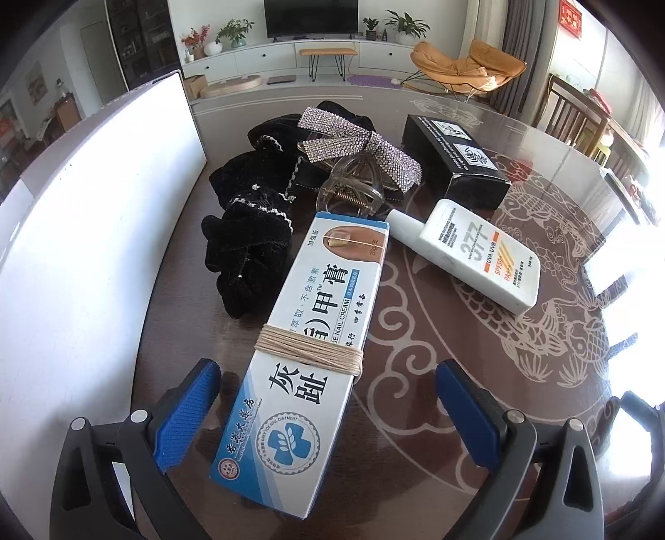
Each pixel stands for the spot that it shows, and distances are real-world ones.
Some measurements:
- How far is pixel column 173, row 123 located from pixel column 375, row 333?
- 21.2 centimeters
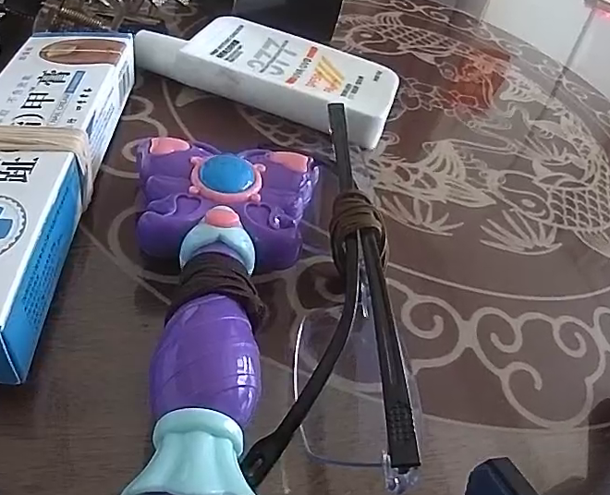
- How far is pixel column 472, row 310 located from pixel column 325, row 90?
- 9.9 centimeters
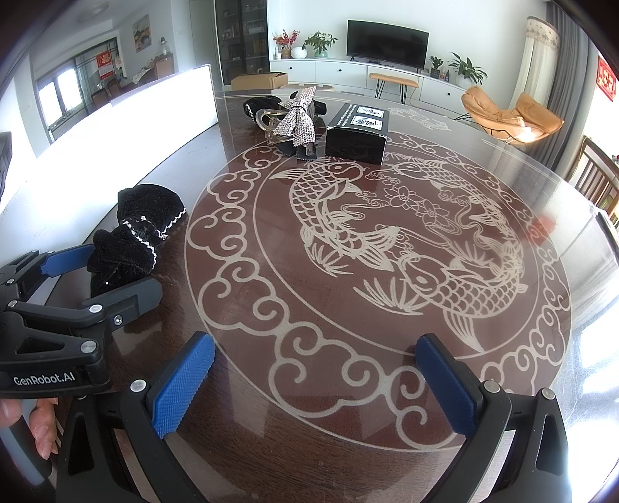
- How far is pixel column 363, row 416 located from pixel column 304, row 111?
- 24.1 centimeters
